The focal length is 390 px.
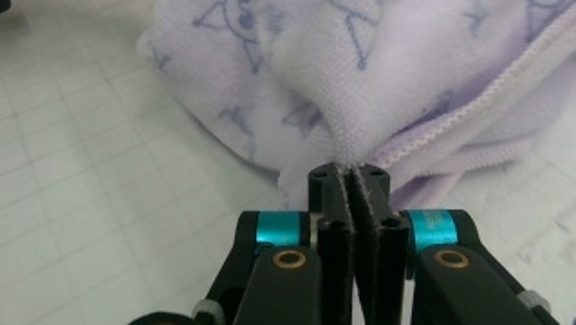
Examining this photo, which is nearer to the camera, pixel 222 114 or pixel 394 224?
pixel 394 224

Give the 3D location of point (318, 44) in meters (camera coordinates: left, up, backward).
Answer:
(-0.010, 0.039, -0.131)

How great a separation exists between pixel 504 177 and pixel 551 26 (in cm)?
6.8

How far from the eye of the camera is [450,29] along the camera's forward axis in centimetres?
13.1

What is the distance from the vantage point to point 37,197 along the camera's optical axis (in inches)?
6.57

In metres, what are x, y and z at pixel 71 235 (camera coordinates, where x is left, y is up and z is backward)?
(0.084, -0.028, -0.154)

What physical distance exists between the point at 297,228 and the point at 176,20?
0.120 m

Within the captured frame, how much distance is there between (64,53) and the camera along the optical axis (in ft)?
0.775

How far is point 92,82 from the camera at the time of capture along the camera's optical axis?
217 mm

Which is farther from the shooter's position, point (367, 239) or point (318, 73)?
point (318, 73)

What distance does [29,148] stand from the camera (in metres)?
0.186

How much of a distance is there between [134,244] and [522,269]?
0.472 feet

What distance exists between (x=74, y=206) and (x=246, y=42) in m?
0.097

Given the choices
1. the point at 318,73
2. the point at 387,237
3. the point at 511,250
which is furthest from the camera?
the point at 511,250

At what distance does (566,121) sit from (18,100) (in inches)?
10.75

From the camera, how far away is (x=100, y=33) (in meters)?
0.248

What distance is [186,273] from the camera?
141 mm

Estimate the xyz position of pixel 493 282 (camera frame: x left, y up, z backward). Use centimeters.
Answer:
(-3.4, -2.0, -6.1)

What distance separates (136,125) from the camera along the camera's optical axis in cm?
19.3

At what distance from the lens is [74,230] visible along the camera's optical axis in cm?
15.5

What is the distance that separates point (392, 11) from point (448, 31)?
0.065 feet

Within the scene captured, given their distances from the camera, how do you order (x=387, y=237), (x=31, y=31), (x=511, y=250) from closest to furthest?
(x=387, y=237), (x=511, y=250), (x=31, y=31)
